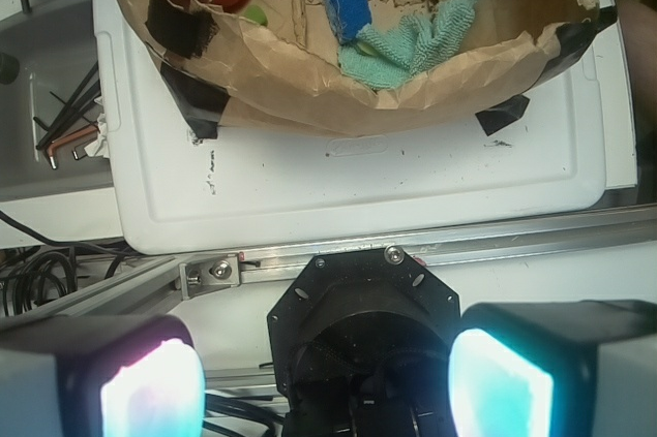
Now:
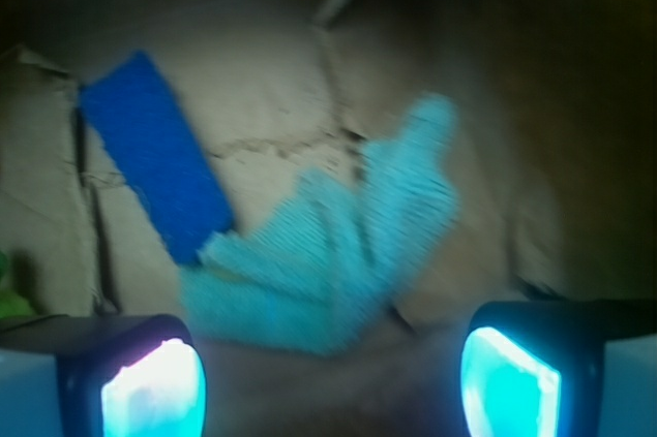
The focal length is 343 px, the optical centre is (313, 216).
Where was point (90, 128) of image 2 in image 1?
out of view
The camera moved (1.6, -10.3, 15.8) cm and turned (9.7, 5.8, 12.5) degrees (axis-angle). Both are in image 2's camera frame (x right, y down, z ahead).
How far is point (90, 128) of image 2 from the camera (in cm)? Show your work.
Same point in image 1: out of view, so can't triangulate
Estimated depth ≈ 11.8 cm
